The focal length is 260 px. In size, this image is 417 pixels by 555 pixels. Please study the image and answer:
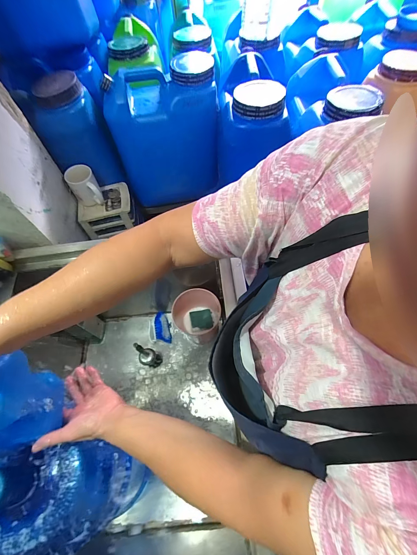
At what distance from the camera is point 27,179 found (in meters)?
0.633

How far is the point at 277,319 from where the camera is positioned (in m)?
0.283

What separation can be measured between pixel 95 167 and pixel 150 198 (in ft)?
0.710

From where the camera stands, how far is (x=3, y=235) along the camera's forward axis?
63.6 centimetres

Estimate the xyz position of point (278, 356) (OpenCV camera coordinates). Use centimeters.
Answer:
(8.4, 9.6, 31.5)

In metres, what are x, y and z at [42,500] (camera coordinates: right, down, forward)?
(-0.268, 0.360, 0.424)

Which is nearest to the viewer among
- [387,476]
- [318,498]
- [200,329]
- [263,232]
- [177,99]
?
[387,476]

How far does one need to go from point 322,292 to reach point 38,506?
547 millimetres

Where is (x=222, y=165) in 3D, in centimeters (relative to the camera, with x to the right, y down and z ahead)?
(4.1, -31.8, 74.6)

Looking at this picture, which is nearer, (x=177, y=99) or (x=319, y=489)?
(x=319, y=489)

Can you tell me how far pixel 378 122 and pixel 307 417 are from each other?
0.861 feet

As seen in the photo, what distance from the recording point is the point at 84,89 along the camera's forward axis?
0.712 m

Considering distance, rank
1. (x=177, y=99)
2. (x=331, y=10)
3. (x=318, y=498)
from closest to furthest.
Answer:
(x=318, y=498) → (x=177, y=99) → (x=331, y=10)

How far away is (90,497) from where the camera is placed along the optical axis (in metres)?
0.447

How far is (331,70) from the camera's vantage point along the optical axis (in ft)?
2.385

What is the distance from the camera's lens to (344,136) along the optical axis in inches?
9.11

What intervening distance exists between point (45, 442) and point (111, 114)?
774 mm

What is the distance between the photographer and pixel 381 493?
169mm

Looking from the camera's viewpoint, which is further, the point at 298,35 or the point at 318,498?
the point at 298,35

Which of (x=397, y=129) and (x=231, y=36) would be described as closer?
(x=397, y=129)

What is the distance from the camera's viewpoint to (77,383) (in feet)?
1.630

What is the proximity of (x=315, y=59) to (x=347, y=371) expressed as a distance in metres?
0.851

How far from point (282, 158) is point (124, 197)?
69.5cm
